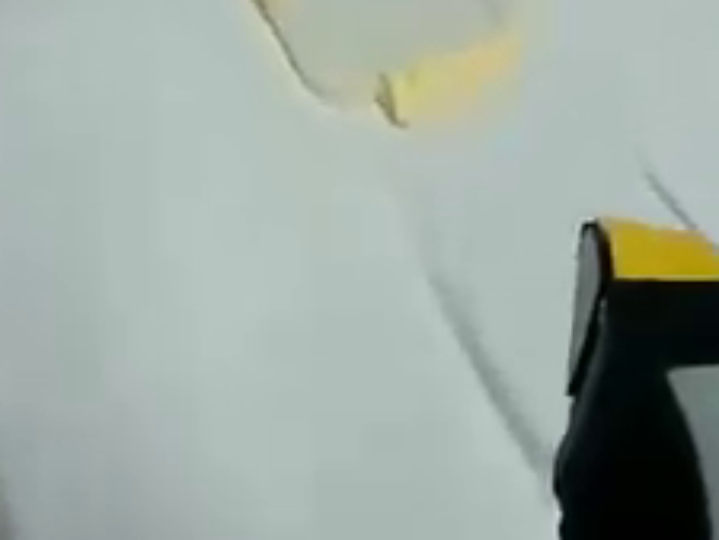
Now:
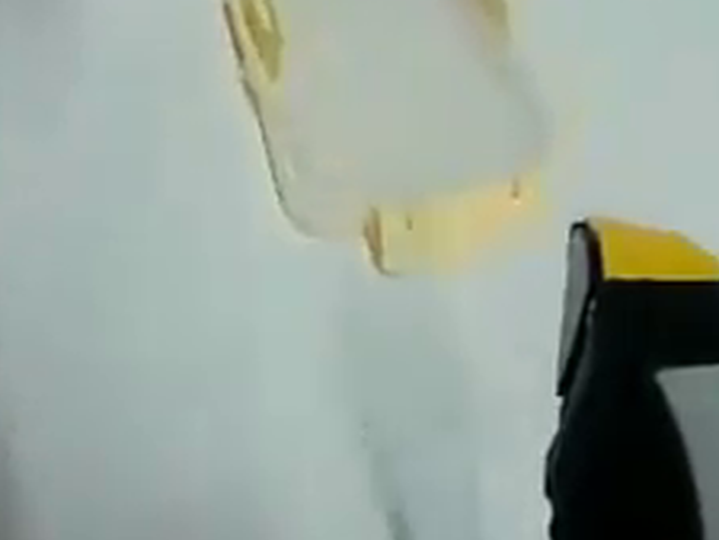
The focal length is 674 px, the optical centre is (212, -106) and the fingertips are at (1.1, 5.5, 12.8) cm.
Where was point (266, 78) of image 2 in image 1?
out of view
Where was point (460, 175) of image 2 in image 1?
[443, 46]
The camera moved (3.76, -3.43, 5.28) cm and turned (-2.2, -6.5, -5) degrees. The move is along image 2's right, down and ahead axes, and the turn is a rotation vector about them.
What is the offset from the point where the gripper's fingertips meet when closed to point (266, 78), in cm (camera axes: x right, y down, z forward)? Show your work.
Same point in image 1: out of view, so can't triangulate
Depth by eye ≈ 24.1 cm
Right of the camera ≈ 2.0 cm
Down from the camera ≈ 6.8 cm
Offset = (right, down, depth) - fingertips = (2.0, 6.8, 24.1) - (1.1, 5.5, 12.8) = (0.9, 1.3, 11.3) cm
Is that point where the fingertips would close? no
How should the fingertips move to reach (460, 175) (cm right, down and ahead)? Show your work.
Same point in image 1: (443, 46)
Lens distortion: too large to triangulate
Depth by eye ≈ 21.5 cm
Right of the camera ≈ 8.9 cm
Down from the camera ≈ 10.1 cm
Offset = (right, down, depth) - fingertips = (8.9, 10.1, 21.5) - (1.1, 5.5, 12.8) = (7.8, 4.6, 8.7) cm
Is that point where the fingertips would close? no
